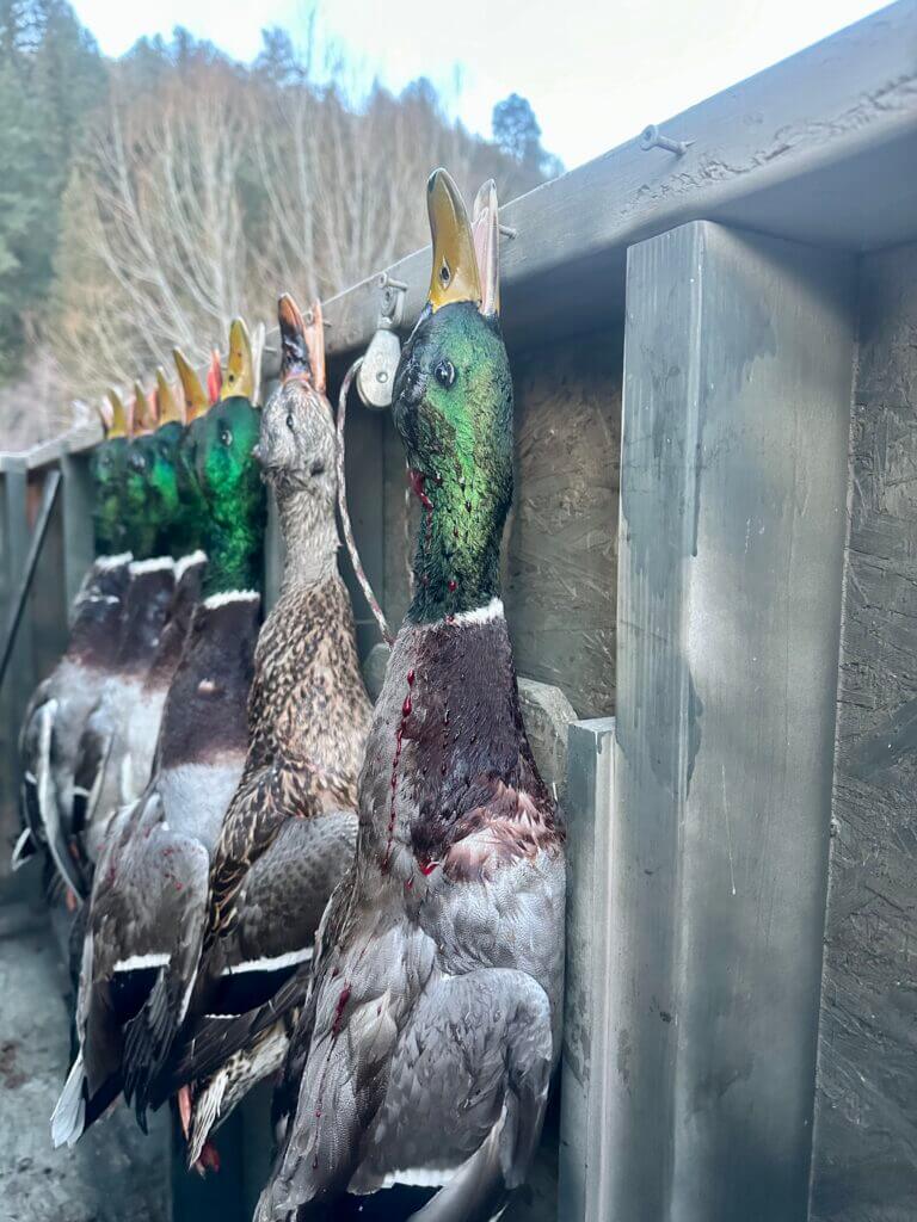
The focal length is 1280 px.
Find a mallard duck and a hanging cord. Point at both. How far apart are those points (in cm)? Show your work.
Mallard duck: pixel (284, 767), depth: about 72.8 cm
Hanging cord: pixel (344, 508), depth: about 71.8 cm
Offset in the image plane: about 15.1 cm
Depth offset = 72.8 - 71.8 = 1.0 cm
Straight-line distance = sqrt(offset in the image plane^2 + depth offset^2) = sqrt(15.1^2 + 1.0^2) = 15.1 cm
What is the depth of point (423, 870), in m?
0.559
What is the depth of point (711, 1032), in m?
0.521
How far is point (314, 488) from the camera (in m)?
0.772
